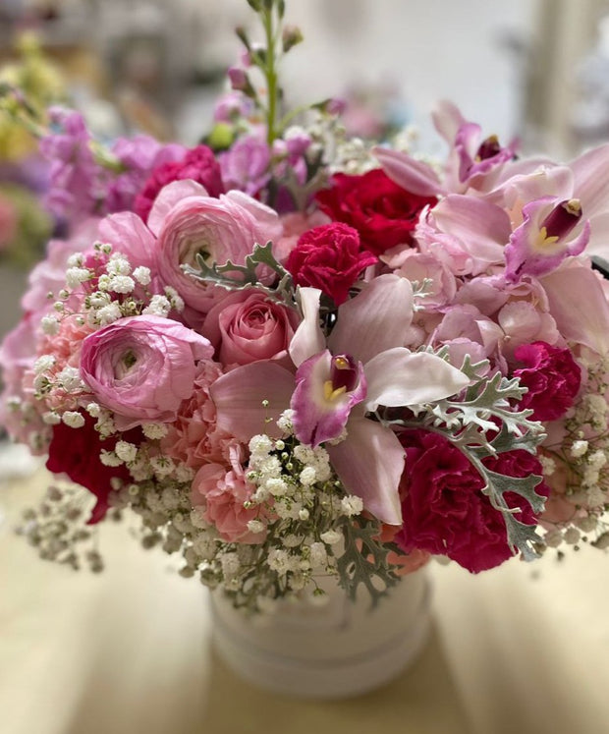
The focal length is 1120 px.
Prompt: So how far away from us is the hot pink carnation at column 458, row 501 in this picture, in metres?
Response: 0.473 metres

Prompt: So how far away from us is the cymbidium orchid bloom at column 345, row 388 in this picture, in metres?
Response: 0.471 metres

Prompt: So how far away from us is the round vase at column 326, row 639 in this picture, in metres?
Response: 0.616 metres

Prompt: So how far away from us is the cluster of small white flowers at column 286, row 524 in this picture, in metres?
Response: 0.492 metres

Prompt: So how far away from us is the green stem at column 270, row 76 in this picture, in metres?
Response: 0.574 metres

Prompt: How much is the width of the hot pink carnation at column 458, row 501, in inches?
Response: 2.6 inches

